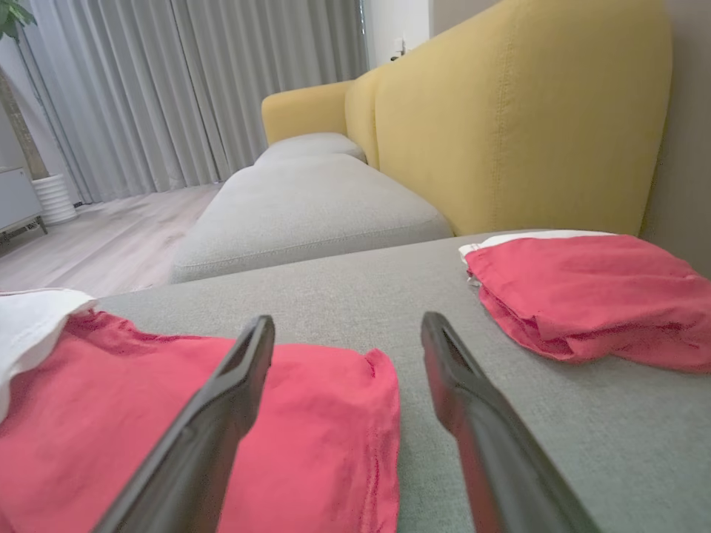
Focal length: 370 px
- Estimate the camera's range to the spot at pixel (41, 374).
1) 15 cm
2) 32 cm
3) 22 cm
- 3) 22 cm
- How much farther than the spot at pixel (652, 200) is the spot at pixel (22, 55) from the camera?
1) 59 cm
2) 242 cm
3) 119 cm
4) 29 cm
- 2) 242 cm
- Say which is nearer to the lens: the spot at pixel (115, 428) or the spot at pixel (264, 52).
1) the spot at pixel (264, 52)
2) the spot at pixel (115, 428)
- 2) the spot at pixel (115, 428)
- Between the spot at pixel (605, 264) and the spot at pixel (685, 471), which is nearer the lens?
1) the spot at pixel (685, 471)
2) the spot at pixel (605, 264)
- 1) the spot at pixel (685, 471)
